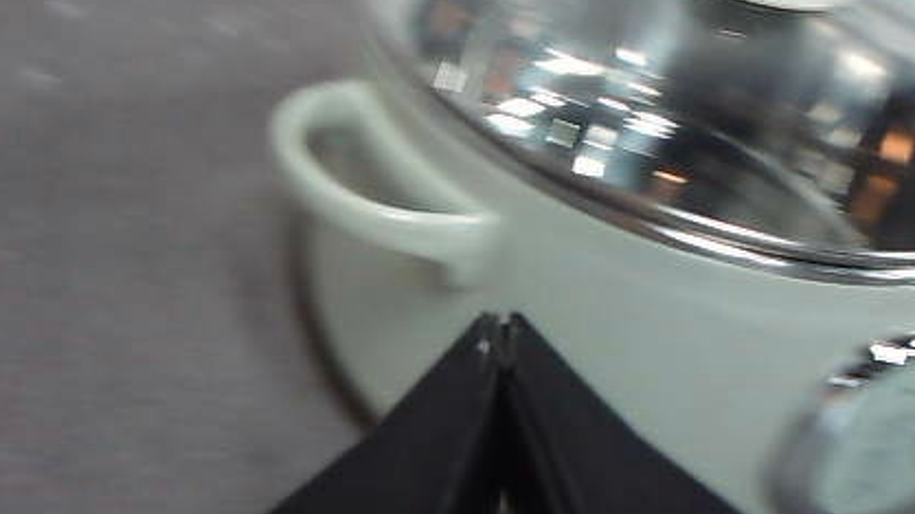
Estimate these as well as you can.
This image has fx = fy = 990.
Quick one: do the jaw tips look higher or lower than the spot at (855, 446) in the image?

higher

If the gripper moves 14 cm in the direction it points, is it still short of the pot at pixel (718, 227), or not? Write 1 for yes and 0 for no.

0

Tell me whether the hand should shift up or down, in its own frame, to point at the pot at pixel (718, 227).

down

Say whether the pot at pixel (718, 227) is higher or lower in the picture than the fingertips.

higher

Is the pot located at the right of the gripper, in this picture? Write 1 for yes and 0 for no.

1

